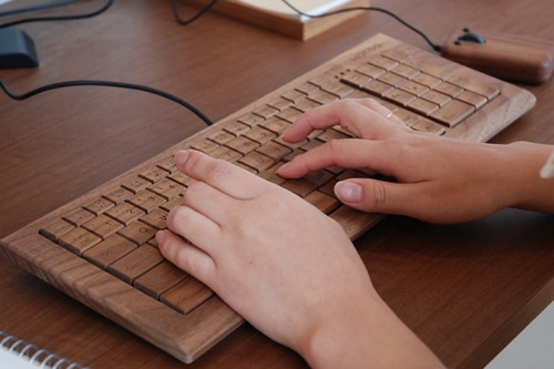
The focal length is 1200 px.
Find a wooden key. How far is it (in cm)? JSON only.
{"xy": [135, 263], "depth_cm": 84.3}
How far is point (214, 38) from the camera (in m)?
1.226
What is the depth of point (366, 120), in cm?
96.1
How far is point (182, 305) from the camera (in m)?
0.811
